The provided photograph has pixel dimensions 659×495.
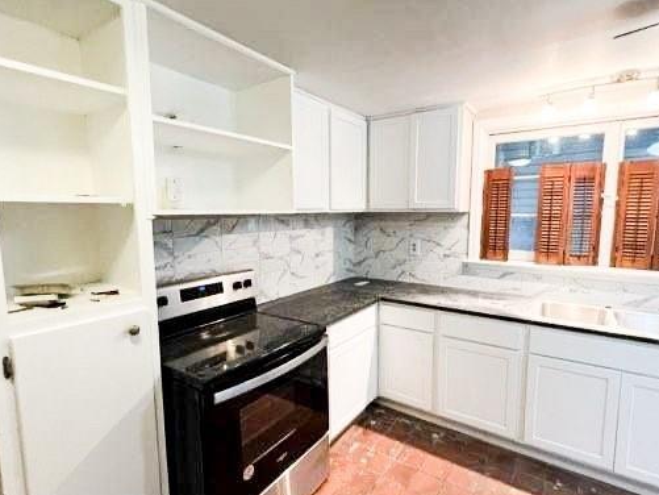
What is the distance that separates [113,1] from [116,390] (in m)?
1.28

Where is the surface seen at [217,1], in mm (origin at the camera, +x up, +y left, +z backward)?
(863, 387, -1249)

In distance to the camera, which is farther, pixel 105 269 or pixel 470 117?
pixel 470 117

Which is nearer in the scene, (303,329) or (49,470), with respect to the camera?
(49,470)

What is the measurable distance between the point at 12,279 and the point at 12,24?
88 centimetres

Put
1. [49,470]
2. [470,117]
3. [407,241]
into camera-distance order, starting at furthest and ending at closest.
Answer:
[407,241], [470,117], [49,470]

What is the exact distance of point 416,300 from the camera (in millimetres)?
2251

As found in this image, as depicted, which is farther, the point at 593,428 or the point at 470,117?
the point at 470,117

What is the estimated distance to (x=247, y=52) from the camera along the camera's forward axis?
1.57 metres

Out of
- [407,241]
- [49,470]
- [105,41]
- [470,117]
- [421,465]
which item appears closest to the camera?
[49,470]

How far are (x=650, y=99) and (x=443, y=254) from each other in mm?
1506

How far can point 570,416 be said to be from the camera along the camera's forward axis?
174cm

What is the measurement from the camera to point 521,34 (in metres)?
1.38

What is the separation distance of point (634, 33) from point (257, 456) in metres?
2.33

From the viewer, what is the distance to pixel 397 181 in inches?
101

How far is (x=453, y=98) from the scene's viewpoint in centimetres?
221

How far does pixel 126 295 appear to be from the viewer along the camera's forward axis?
4.21ft

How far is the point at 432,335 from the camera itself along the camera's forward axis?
86.0 inches

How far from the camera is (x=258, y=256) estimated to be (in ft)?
7.28

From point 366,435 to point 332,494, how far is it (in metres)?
0.51

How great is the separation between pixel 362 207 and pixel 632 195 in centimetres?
177

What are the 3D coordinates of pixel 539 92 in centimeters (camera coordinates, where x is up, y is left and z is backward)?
(94, -129, -202)

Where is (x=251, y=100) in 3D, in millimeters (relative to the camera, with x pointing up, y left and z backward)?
(818, 424, -1961)
